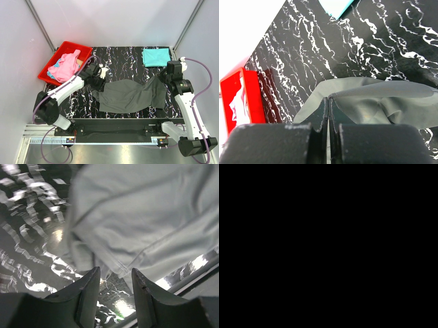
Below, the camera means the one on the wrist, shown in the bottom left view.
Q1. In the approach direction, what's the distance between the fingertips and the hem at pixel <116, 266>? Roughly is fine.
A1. 8 cm forward.

